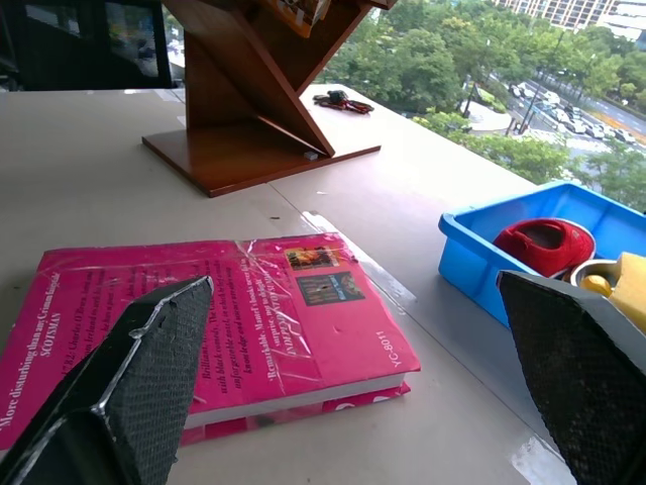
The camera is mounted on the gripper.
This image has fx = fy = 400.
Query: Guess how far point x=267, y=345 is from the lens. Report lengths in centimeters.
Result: 21 centimeters
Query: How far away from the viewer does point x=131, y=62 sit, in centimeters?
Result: 98 centimeters
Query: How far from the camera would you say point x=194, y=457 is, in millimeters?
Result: 185 millimeters
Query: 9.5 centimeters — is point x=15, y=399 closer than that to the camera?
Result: no
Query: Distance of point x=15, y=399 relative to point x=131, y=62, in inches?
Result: 40 inches
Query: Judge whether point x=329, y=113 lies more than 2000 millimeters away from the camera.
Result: no
